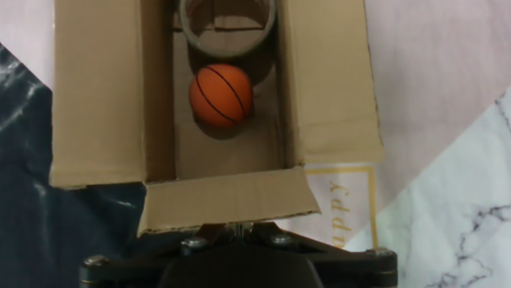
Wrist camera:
| the small orange ball camera distance (metres) | 0.39 |
| the small orange ball width across (metres) | 0.06 |
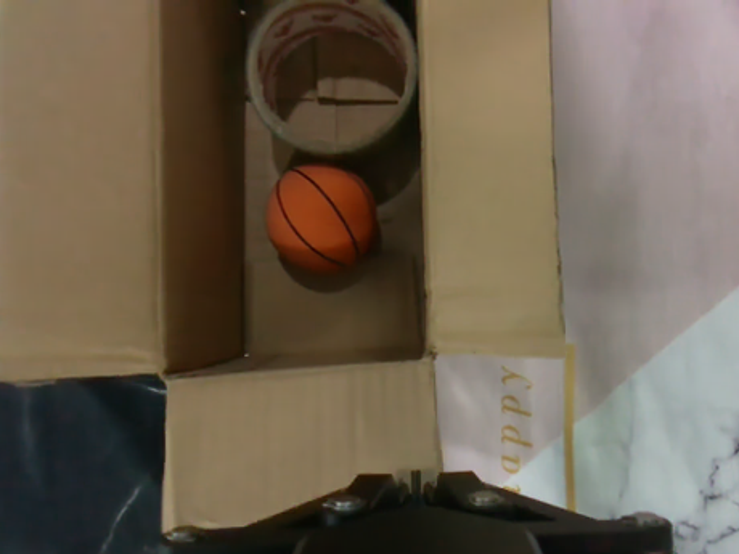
| the small orange ball camera distance (metres) | 0.37 |
